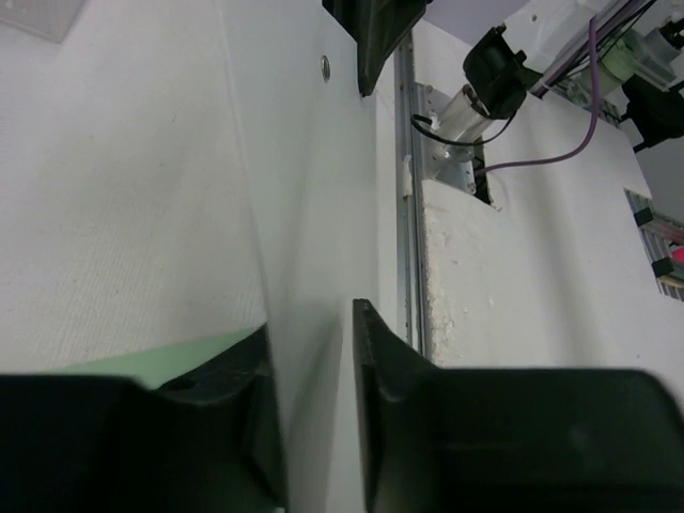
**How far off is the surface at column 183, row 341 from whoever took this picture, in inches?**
13.3 in

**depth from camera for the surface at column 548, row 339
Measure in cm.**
53.8 cm

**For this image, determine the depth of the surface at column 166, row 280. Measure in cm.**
35.4 cm

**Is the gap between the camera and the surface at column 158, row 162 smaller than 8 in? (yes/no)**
no

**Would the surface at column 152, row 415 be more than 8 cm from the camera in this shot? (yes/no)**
no

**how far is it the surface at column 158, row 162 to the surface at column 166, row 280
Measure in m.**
0.123 m

